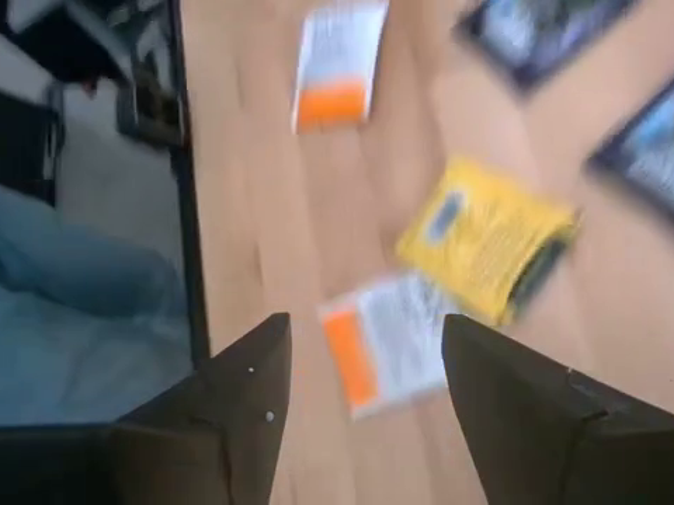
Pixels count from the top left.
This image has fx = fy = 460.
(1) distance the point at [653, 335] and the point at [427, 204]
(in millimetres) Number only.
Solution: 121
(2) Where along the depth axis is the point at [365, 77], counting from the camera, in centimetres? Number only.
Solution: 28.7
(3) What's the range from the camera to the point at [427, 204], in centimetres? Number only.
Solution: 25.5
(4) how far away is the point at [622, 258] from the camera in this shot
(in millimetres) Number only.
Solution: 202
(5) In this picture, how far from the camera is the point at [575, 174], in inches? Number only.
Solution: 8.6
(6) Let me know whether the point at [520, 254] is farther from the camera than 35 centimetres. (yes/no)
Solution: no
